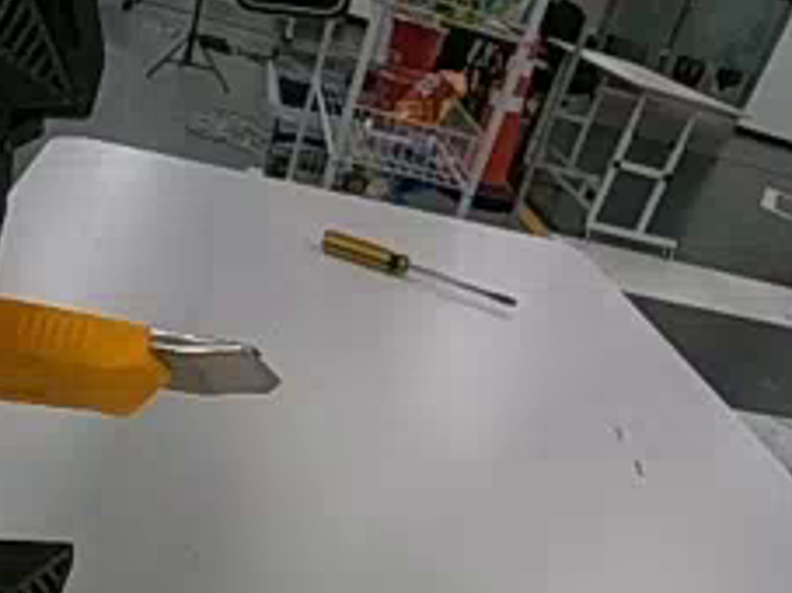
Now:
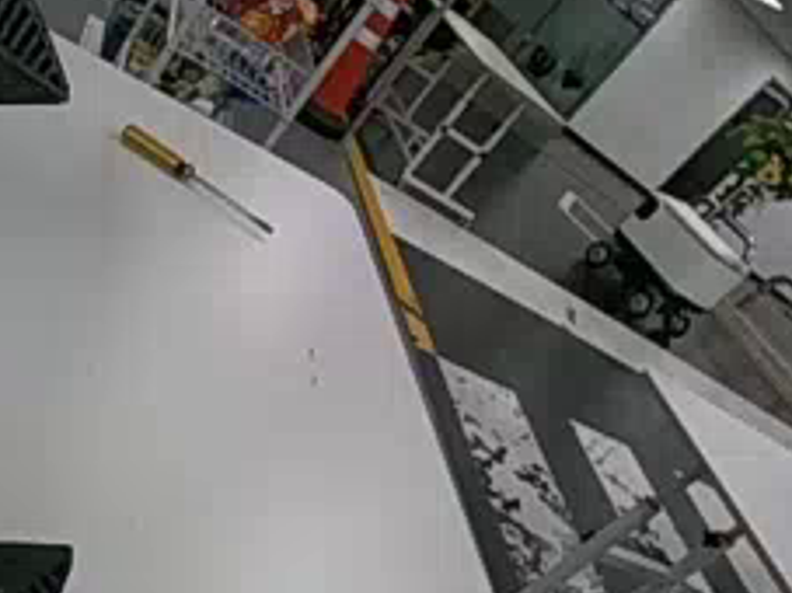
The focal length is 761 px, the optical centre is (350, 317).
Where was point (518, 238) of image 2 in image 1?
[732, 253]
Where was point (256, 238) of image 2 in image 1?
[499, 315]
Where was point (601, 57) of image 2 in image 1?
[753, 44]
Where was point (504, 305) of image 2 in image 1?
[745, 327]
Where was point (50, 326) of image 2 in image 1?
[313, 481]
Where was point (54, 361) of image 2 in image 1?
[330, 525]
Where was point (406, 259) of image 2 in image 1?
hidden
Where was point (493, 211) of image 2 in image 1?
[692, 233]
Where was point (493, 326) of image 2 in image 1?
[742, 353]
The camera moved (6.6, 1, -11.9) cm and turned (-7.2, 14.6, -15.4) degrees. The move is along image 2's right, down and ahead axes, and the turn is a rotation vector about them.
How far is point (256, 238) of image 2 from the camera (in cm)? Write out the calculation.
In image 1: (499, 315)
Lens distortion: small
Corrected for the turn = (499, 315) rotated by (7.2, -14.6, 15.4) degrees = (314, 234)
Disparity in x = 314 - 256 = 58 px
Pixels from centre = 314 - 350 = -36 px
Depth = (focal length * move right - pixels from centre * move ahead) / disparity = (761 * 6.6 - (-36) * (-11.9)) / 58 = (5022.6 - 428.4) / 58 = 4594.2 / 58 = 79.2 cm
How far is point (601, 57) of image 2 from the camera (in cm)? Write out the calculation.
In image 1: (753, 44)
Lens distortion: small
Corrected for the turn = (753, 44) rotated by (7.2, -14.6, 15.4) degrees = (608, 54)
Disparity in x = 608 - 601 = 7 px, too small to triangulate
Depth ~ 662.3 cm
